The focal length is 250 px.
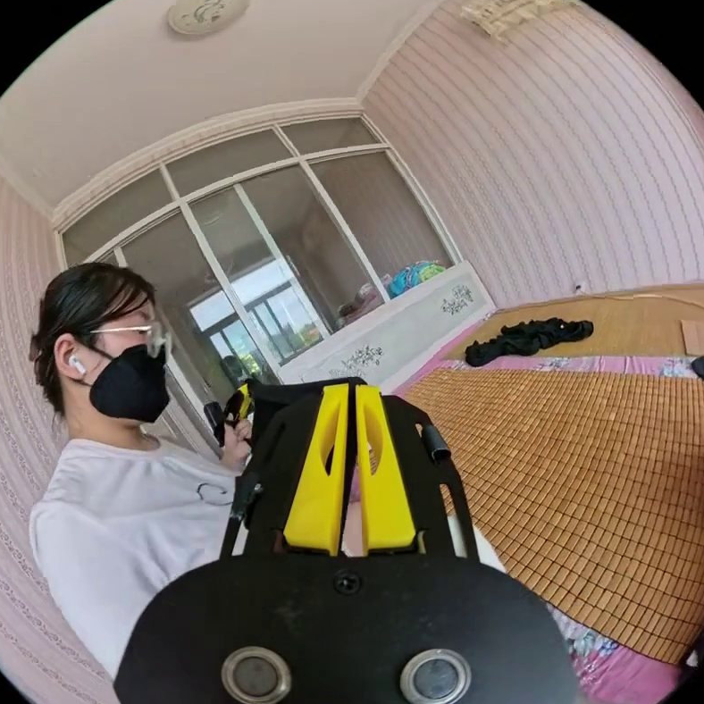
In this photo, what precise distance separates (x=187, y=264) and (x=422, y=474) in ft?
6.103

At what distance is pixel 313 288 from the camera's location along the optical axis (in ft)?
5.740

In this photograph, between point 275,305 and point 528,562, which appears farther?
point 275,305

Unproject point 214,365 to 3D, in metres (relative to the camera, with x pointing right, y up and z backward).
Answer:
(-0.894, -0.071, -1.497)

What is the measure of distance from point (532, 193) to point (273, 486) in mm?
2170

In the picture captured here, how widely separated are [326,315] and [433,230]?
1.373m

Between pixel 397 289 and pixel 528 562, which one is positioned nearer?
pixel 528 562

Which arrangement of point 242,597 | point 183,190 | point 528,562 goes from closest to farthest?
1. point 242,597
2. point 528,562
3. point 183,190

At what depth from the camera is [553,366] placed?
94.0 centimetres

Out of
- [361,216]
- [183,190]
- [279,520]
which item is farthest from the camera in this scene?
[361,216]

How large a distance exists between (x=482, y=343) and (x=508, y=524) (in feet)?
3.903

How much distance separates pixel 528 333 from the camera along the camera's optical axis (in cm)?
122.6

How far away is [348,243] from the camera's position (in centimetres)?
185.6

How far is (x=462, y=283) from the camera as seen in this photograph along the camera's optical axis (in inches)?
78.77

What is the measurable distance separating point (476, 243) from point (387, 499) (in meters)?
2.379

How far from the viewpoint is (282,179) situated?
1695 mm

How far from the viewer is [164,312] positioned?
1.364 m

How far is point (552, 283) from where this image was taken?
1548mm

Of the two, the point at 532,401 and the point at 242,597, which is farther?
the point at 532,401

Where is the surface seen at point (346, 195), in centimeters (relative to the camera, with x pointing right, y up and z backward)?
(-4.1, 133.6, -194.2)

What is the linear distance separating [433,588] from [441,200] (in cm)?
252.5

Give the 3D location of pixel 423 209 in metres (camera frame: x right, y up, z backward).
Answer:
(0.660, 1.344, -2.134)

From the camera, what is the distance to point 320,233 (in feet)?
5.898
